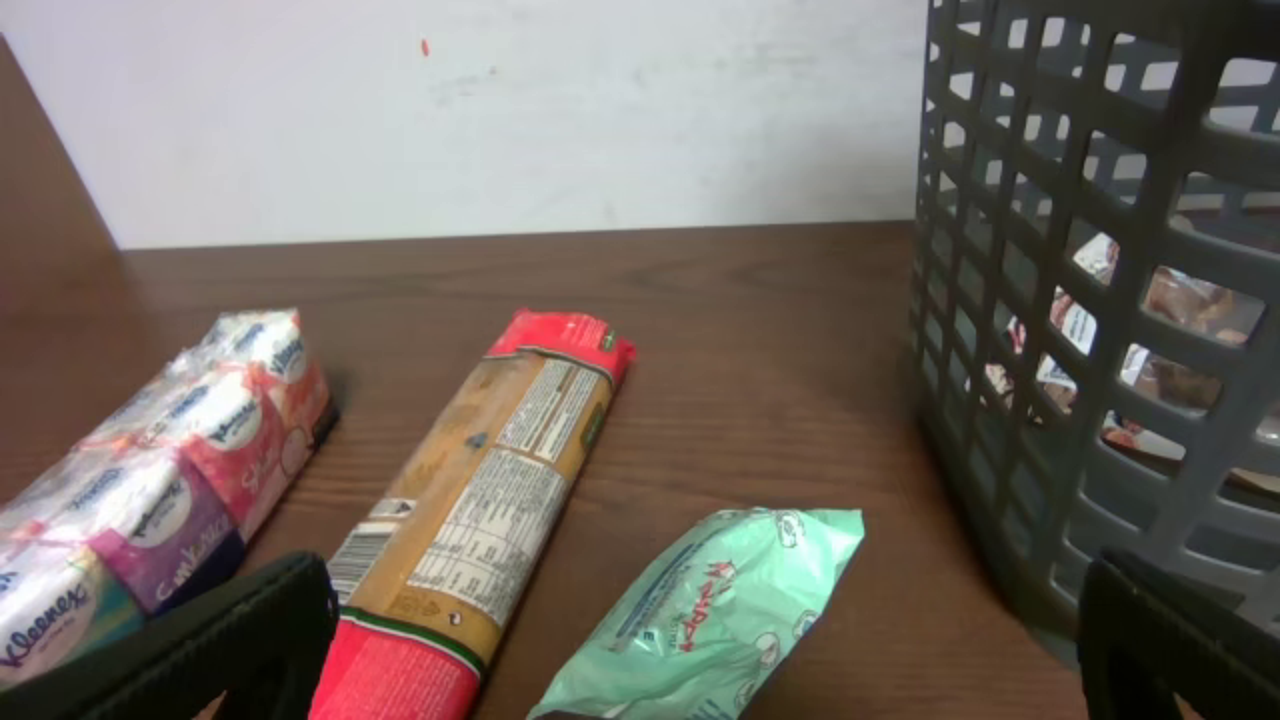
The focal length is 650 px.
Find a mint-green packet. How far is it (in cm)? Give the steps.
Pixel: (717, 611)
Edges: (644, 573), (767, 676)
Apparent size = √((767 − 644)² + (676 − 573)²) = 160 px
Physical size ≈ 5.5 cm
Distance from the camera = focal length × physical size / apparent size = 650 × 5.5 / 160 = 22.3 cm
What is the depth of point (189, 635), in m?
0.07
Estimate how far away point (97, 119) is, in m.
0.57
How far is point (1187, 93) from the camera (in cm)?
13.8
